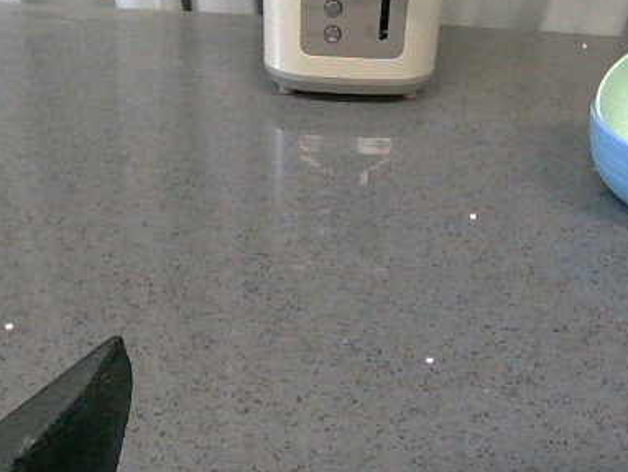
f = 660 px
1. How far does the camera sit from the point at column 544, row 168? Roughly is fine.
0.49 m.
2. Depth of the point at column 296, row 305 from the viewer? Roughly is fine.
0.35 m.
3. What is the Euclidean distance between the point at column 544, row 168 and the point at column 296, row 305? Roughly is fine.
0.25 m.
4. Can you tell me whether the point at column 161, row 5 or the point at column 403, row 333 is closer to the camera?
The point at column 403, row 333.
5. How far away does the point at column 106, row 189 sit from the point where this was shot? Roughly is fine.
0.45 m.
